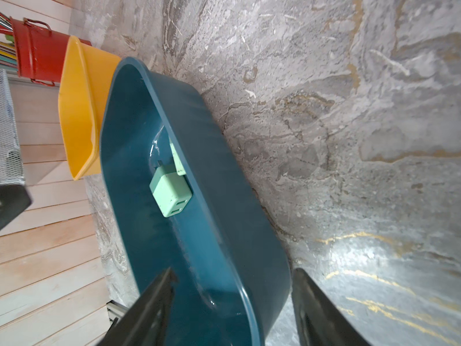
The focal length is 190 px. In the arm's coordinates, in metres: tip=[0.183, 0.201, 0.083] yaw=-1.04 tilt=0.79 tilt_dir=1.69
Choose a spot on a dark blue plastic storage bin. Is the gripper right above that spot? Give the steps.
Dark blue plastic storage bin: at (197, 234)
Where the gripper would land: (247, 272)
Error right in the picture ≈ -0.125 m
Error up in the picture ≈ -0.046 m (measured parallel to the ground, though from here the point appears above the landing spot)
Picture right, in the arm's axes = (cos(yaw), sin(yaw)) = (cos(-1.04), sin(-1.04)) = (0.506, -0.862)
Picture up, in the arm's axes = (-sin(yaw), cos(yaw)) = (0.862, 0.506)
Move = error right × picture right + error up × picture up = -0.125 × (0.506, -0.862) + (-0.046) × (0.862, 0.506) = (-0.103, 0.084) m
New position = tip + move = (0.183, 0.201) + (-0.103, 0.084) = (0.080, 0.285) m
Length of the move = √((-0.103)² + 0.084²) = 0.133 m
Lined up (within 0.02 m)? 0.133 ≥ 0.02, so no
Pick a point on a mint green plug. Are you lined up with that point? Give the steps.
Mint green plug: at (170, 190)
Where the gripper would land: (247, 272)
Error right in the picture ≈ -0.141 m
Error up in the picture ≈ 0.007 m
Picture right, in the arm's axes = (cos(yaw), sin(yaw)) = (cos(-1.04), sin(-1.04)) = (0.506, -0.862)
Picture up, in the arm's axes = (-sin(yaw), cos(yaw)) = (0.862, 0.506)
Move = error right × picture right + error up × picture up = -0.141 × (0.506, -0.862) + 0.007 × (0.862, 0.506) = (-0.065, 0.125) m
New position = tip + move = (0.183, 0.201) + (-0.065, 0.125) = (0.118, 0.326) m
Length of the move = √((-0.065)² + 0.125²) = 0.141 m
Lined up (within 0.02 m)? 0.141 ≥ 0.02, so no
